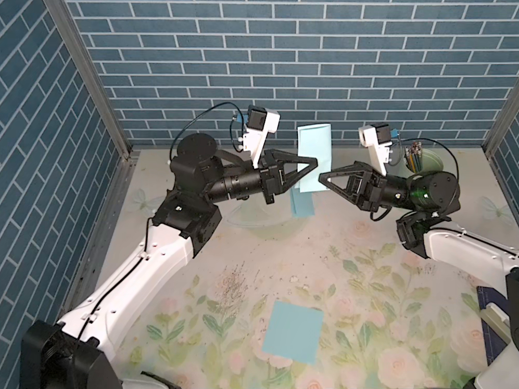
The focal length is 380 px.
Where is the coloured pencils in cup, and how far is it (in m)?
(412, 154), 0.981 m
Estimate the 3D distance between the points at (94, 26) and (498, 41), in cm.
102.7
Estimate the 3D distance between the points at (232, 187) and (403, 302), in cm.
54.7
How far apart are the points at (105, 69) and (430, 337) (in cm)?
106.8
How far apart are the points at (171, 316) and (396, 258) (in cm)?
57.0
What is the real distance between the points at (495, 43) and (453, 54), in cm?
11.0
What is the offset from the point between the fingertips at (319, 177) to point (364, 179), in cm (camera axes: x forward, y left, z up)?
-0.7, -7.7, -0.5
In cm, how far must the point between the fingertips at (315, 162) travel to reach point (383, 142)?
12.2
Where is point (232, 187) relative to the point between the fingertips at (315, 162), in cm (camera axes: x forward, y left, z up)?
-4.3, 13.4, -4.2
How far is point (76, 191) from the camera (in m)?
1.003
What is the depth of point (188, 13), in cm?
92.7
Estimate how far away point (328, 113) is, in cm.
116.1
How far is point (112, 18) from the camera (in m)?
0.938
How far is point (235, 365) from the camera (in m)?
0.818
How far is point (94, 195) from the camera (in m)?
1.102
